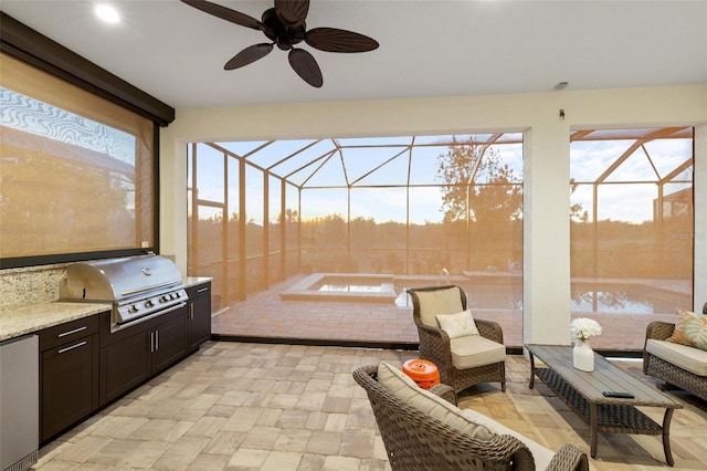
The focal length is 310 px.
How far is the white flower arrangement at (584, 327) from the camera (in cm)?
242.2
